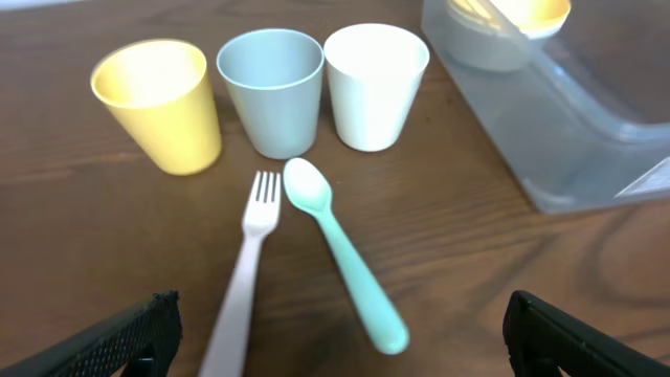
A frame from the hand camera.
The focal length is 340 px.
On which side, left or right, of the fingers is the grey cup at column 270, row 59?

Left.

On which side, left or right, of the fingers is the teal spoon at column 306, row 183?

Left.

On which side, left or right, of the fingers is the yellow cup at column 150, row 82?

Left.

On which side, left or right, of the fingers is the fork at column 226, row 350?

Left.

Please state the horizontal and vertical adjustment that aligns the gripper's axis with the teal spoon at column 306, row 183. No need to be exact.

Left by 2 cm / down by 4 cm.

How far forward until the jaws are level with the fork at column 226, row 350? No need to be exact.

7 cm.

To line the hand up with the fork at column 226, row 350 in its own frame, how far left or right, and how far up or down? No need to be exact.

Left by 6 cm / down by 10 cm.

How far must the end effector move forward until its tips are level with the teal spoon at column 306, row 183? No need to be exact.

17 cm.

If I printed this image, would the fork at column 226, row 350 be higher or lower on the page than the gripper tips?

Lower.

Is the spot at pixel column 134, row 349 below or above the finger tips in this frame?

Below.

